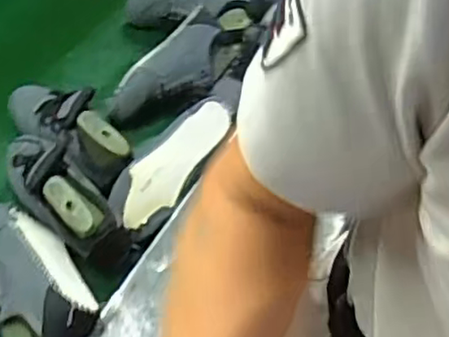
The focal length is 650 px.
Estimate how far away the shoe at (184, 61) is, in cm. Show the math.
Opposite edges: (120, 130), (236, 27)
Real span parallel to the image plane ≈ 27.3 cm
Span in the image = √((236 − 120)² + (130 − 27)²) = 155 px
Depth = focal length × real span ÷ span in the image = 650 × 27.3 ÷ 155 = 114.5 cm
